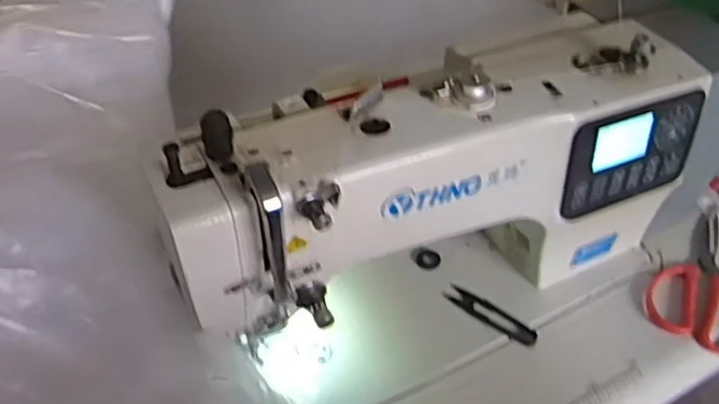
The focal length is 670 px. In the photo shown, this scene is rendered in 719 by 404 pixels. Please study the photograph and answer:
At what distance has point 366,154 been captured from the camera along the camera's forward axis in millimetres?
466

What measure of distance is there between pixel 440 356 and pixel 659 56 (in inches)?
13.18

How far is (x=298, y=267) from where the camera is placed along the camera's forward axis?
486mm

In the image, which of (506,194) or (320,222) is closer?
(320,222)

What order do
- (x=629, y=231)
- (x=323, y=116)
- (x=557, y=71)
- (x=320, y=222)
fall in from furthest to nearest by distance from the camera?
(x=629, y=231) > (x=557, y=71) > (x=323, y=116) > (x=320, y=222)

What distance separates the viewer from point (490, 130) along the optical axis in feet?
1.612

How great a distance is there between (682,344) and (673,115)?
0.224 metres

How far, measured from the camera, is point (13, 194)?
1.683 ft

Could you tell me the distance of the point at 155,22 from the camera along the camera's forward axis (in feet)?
2.241

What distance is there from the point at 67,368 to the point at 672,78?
1.682 ft

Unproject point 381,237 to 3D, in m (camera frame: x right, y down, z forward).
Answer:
(0.020, 0.025, 0.496)

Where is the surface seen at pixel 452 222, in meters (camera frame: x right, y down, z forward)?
(0.076, 0.015, 0.518)

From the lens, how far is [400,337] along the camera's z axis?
0.625m

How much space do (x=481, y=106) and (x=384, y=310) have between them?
0.235 meters

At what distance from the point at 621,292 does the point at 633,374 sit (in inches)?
3.44

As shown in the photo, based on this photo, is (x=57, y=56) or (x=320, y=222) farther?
(x=57, y=56)

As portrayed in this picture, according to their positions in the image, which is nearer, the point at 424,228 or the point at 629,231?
the point at 424,228

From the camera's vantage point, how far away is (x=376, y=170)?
45.8cm

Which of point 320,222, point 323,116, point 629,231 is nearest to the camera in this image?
point 320,222

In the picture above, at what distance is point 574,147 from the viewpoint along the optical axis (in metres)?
0.526

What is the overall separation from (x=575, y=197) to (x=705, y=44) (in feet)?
0.782

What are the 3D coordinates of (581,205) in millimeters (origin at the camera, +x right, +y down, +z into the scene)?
(199, 3, 573)

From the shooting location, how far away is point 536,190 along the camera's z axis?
539 millimetres
